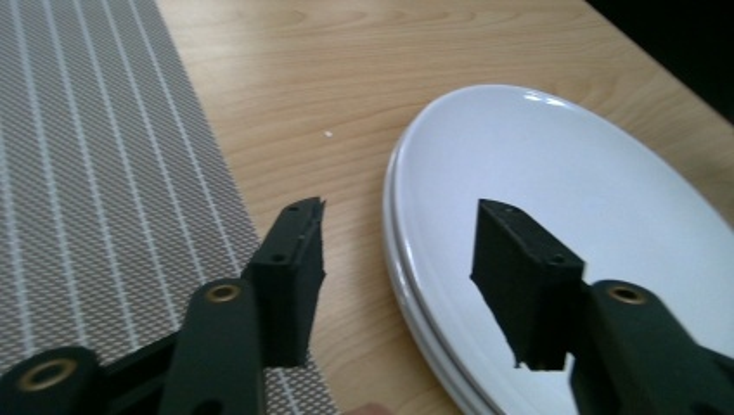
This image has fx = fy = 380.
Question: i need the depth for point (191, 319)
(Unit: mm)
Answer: around 62 mm

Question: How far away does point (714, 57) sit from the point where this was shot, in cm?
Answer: around 43.0 cm

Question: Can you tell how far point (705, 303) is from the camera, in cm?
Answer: around 19.7 cm

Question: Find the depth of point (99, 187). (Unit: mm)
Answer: around 146 mm

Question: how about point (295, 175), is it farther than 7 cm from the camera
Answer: yes

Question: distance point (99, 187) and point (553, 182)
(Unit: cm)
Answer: around 22.9 cm

